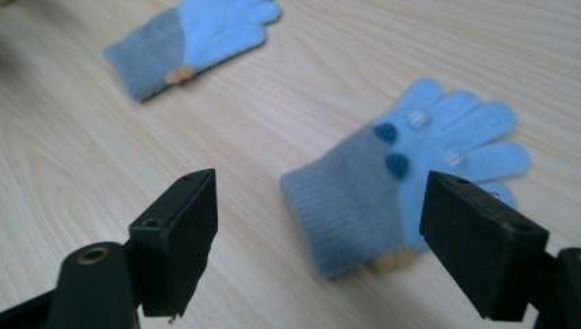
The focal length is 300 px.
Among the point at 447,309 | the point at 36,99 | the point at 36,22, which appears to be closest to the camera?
the point at 447,309

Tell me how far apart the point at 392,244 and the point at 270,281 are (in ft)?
0.207

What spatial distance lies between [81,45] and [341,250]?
0.269m

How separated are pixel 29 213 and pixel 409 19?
0.284 m

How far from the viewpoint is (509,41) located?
7.50 inches

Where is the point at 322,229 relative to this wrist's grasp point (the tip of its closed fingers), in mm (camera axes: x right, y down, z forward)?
(7, 24, 29)

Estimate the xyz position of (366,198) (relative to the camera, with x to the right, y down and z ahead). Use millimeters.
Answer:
(38, 17, 147)

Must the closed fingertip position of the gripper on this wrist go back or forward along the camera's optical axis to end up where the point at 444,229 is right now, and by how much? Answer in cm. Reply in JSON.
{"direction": "back", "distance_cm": 2.8}

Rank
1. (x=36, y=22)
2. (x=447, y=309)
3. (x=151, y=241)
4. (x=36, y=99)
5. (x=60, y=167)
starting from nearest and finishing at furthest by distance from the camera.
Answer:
(x=151, y=241) → (x=447, y=309) → (x=60, y=167) → (x=36, y=99) → (x=36, y=22)

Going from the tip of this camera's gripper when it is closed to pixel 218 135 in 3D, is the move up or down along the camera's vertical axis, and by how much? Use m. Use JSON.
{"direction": "up", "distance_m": 0.026}

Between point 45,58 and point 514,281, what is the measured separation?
13.20 inches

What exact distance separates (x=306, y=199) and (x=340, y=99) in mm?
76

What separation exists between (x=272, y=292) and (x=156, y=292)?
0.095 metres

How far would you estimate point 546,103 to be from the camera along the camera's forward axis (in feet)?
0.555

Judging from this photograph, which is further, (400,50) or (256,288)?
(400,50)

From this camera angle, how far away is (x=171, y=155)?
0.191 m

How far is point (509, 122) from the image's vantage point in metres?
0.162

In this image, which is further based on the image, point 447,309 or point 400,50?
point 400,50

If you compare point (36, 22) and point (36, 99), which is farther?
point (36, 22)

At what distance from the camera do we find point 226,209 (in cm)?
17.1

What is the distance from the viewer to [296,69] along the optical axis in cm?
20.6

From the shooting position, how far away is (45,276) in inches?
6.60

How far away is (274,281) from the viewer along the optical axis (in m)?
0.151

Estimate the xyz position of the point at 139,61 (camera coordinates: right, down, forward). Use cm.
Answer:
(-10.5, -7.2, 20.6)

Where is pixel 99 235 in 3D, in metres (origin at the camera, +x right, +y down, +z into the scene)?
(-0.113, 0.042, 0.175)

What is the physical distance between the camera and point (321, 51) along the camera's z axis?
21.0 centimetres

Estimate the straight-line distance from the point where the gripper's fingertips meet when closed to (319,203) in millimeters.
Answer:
38
